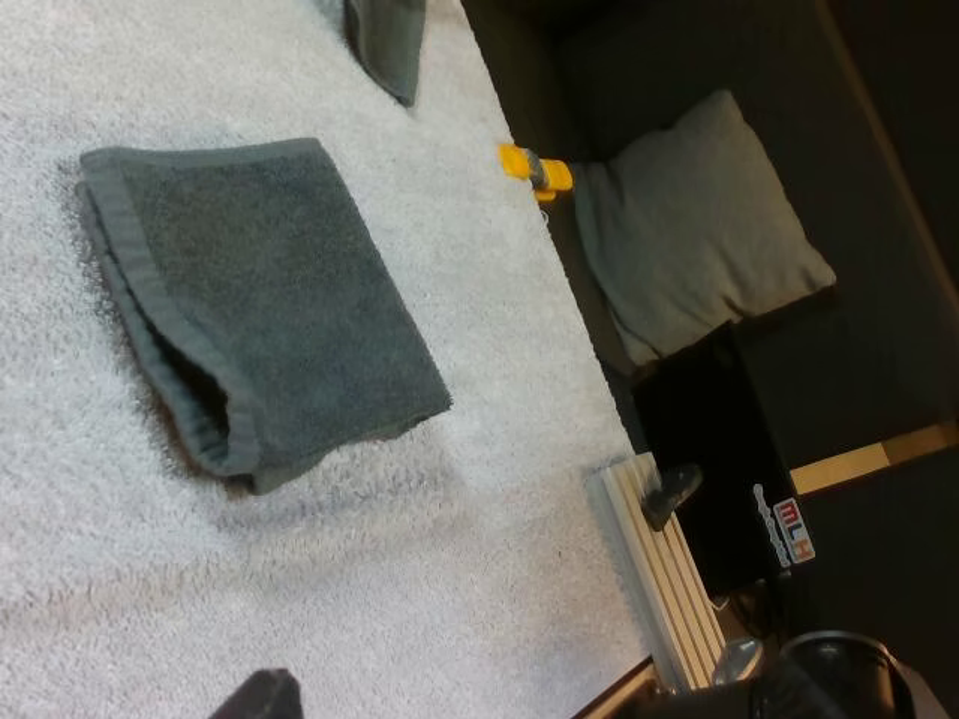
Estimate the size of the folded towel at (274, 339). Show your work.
Actual span ≈ 14.9 cm
Opposite edges: (180, 151), (330, 451)
Span in pixels = √((330 − 180)² + (451 − 151)²) = 335 px
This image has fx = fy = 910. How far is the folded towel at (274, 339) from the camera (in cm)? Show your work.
Distance = focal length × actual span ÷ span in pixels = 910 × 14.9 ÷ 335 = 40.5 cm
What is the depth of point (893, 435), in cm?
110.1
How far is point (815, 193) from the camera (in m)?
1.100
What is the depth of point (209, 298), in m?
0.390
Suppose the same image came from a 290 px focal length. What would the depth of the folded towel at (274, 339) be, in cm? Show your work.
Distance = focal length × actual span ÷ span in pixels = 290 × 14.9 ÷ 335 = 12.9 cm
